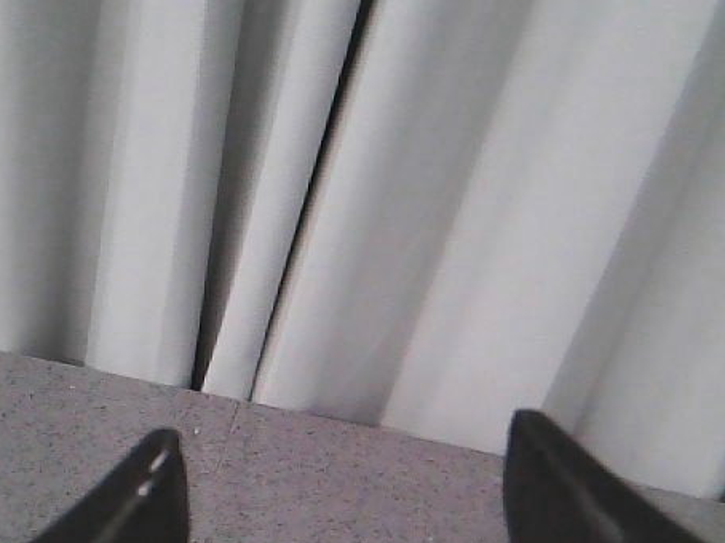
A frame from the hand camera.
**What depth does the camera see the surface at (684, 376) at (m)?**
0.666

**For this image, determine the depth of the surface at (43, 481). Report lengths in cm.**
53.5

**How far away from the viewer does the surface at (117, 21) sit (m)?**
0.558

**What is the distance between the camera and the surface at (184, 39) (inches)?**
20.6

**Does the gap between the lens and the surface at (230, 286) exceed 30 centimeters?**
yes

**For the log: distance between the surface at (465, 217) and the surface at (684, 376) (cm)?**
22.8

